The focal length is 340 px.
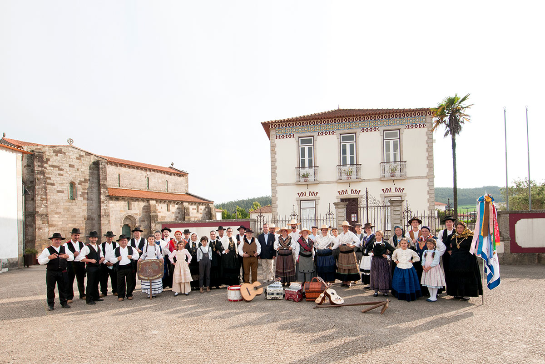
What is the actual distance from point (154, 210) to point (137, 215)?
151 centimetres

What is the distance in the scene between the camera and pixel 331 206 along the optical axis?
61.4 ft

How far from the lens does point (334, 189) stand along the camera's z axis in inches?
742

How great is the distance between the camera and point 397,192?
18344 millimetres

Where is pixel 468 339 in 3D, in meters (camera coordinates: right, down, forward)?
(2.83, 2.26, 4.96)

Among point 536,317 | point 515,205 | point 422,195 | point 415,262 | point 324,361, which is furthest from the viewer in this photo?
point 515,205

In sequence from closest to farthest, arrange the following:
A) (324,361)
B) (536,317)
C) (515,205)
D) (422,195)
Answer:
(324,361) < (536,317) < (422,195) < (515,205)

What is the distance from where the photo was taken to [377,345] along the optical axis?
4.74 metres

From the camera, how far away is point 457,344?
15.6 feet

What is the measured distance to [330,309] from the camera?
6723 millimetres

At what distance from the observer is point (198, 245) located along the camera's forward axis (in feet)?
30.1

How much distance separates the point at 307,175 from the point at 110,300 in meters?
12.6

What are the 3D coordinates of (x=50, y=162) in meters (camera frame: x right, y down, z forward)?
(-15.47, -1.35, 24.00)

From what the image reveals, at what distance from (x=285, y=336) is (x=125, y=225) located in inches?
1058

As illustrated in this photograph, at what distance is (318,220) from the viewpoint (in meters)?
18.2

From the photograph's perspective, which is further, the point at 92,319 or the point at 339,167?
the point at 339,167

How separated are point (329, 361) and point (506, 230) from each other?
11.4 m

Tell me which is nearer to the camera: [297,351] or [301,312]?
[297,351]

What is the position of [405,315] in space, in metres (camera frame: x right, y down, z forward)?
(2.40, 2.39, 6.19)

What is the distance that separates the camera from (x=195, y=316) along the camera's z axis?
6.48 m

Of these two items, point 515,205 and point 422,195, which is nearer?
point 422,195

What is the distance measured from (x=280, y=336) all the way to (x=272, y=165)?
580 inches

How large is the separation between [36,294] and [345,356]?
351 inches
